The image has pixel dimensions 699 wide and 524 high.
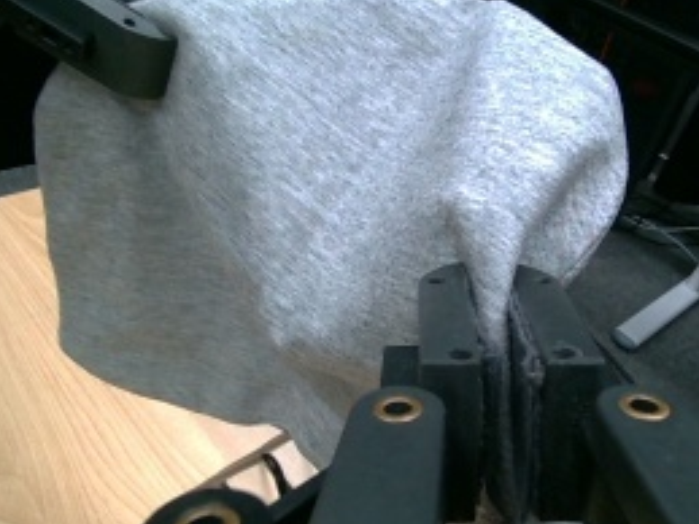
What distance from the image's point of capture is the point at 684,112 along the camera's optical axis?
5.771 feet

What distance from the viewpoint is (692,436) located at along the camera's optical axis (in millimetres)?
59

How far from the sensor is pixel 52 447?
393mm

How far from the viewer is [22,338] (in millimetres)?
453

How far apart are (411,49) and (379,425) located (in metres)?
0.129

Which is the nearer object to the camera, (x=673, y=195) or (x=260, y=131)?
(x=260, y=131)

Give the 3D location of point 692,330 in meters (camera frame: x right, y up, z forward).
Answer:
(0.911, -0.183, 1.447)

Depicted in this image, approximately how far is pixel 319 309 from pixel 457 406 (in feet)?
0.279

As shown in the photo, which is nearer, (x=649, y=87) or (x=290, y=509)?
(x=290, y=509)

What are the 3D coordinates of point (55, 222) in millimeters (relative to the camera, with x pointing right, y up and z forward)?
(-102, 14, 222)

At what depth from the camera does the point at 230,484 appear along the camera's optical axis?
1.261 ft

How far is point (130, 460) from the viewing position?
390 millimetres

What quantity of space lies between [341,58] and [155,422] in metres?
0.319

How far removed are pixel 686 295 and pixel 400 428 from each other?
1700 mm

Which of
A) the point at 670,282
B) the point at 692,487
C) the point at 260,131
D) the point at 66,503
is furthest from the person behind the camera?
the point at 670,282

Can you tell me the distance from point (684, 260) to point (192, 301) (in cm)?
180.9

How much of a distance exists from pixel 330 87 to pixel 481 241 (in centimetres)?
8.6

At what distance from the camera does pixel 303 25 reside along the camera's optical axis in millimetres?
170

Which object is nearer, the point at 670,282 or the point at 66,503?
the point at 66,503

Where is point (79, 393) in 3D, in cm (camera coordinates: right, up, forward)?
(-18.0, -8.9, 42.3)

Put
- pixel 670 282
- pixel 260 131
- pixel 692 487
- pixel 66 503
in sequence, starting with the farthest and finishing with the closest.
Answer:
pixel 670 282, pixel 66 503, pixel 260 131, pixel 692 487

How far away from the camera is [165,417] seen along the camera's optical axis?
41.5cm

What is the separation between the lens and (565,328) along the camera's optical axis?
0.082 m
